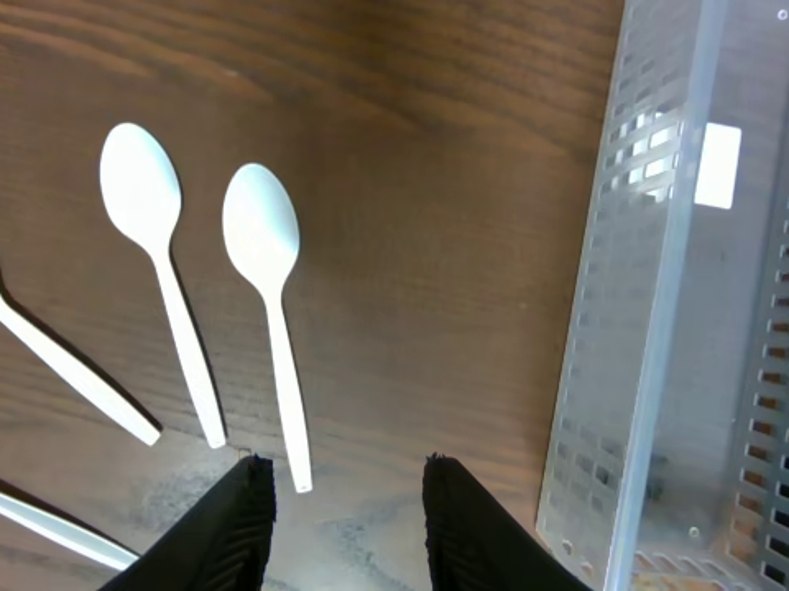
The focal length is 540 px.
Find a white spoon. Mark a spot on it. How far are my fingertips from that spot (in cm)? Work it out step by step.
Where the fingertips would meet: at (337, 485), depth ≈ 9.5 cm
White spoon: at (138, 179), depth ≈ 26.9 cm
Forward = object depth − fingertip depth = 26.9 − 9.5 = 17.4 cm
Right of the fingertips ≈ -10.2 cm
Down from the fingertips ≈ -9.3 cm
Straight-line distance = √(forward² + right² + down²) = √(17.4² + (-10.2)² + (-9.3)²) = 22.2 cm
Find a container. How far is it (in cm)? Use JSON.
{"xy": [702, 498], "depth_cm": 29.4}
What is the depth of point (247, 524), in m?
0.080
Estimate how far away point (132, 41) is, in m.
0.271
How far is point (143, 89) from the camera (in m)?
0.272
